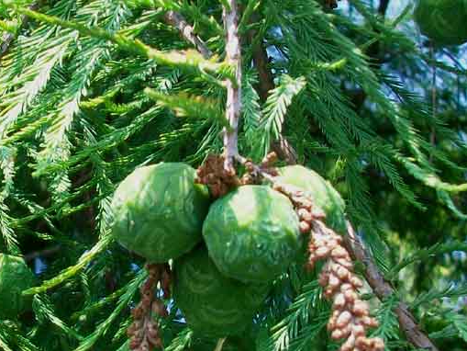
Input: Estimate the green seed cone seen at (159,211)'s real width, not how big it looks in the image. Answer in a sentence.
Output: The green seed cone seen at (159,211) has a width of 2.6cm.
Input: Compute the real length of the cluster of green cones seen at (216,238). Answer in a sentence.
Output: The estimated length of the cluster of green cones seen at (216,238) is 6.2cm.
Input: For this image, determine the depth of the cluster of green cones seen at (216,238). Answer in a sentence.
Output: The distance between the lens and the cluster of green cones seen at (216,238) is 30.2cm.
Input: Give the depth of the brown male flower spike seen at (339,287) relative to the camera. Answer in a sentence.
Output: In camera coordinates, the brown male flower spike seen at (339,287) has a depth of 29.0cm.
